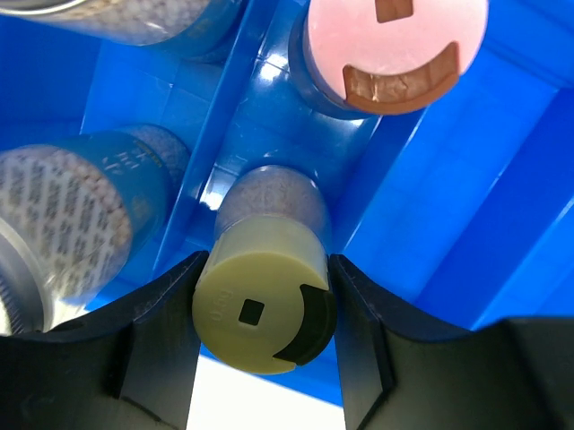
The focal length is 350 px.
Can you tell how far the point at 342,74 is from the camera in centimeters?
9.6

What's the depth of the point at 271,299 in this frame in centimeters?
11.1

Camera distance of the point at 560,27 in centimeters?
13.2

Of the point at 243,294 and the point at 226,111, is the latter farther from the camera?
Yep

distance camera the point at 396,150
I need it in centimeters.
16.8

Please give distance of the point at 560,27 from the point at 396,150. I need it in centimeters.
7.4

